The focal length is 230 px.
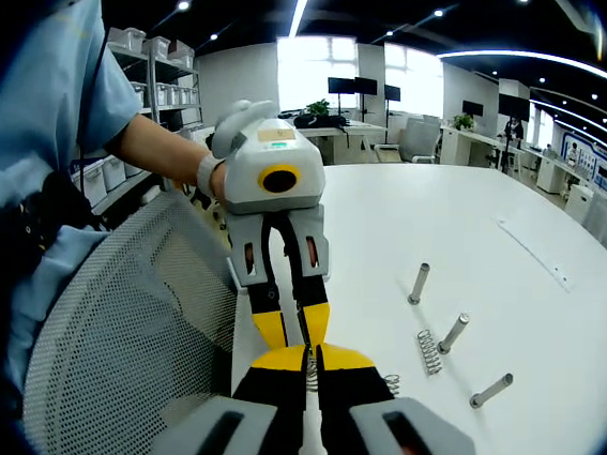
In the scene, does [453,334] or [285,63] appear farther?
[285,63]

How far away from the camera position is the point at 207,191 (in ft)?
0.777

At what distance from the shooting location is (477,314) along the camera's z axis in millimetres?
218

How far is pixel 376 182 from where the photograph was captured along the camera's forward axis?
629 mm

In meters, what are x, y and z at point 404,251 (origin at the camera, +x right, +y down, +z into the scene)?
(0.168, 0.038, 0.350)

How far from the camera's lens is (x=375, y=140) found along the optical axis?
4043 millimetres

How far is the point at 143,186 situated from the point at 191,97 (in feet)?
5.306

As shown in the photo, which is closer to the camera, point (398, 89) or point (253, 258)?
point (253, 258)

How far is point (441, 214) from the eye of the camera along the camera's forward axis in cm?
44.9

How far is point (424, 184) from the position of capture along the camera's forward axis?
2.017ft

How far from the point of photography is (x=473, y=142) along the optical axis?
2813 mm

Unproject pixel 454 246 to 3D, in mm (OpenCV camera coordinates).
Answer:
(275, 32, 346)

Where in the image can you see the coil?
[312,369]

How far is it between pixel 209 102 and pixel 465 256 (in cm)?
483.7

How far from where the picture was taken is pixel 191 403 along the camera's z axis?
16.9 cm

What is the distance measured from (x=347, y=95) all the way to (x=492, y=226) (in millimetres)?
4492

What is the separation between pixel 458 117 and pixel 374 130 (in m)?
2.508
